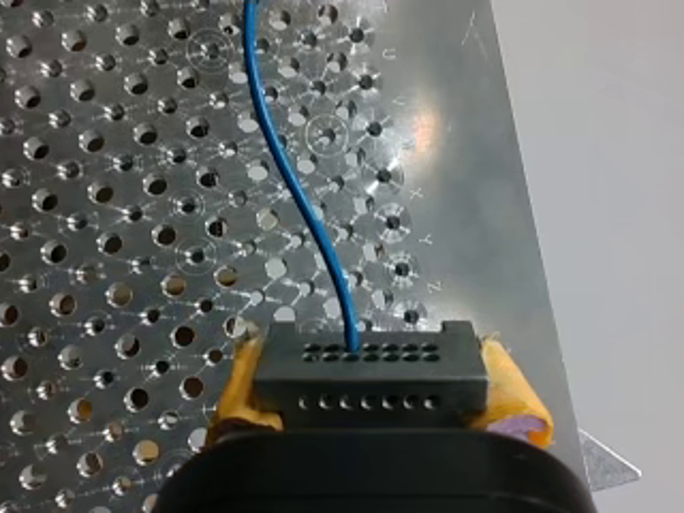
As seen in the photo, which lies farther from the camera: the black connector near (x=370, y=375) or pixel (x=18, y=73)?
pixel (x=18, y=73)
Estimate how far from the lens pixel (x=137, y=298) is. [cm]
25 cm
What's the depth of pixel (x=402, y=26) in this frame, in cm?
28 cm
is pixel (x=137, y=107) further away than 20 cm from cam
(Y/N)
Y
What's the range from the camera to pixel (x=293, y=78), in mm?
267 mm
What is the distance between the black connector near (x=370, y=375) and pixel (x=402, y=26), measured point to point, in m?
0.21 m
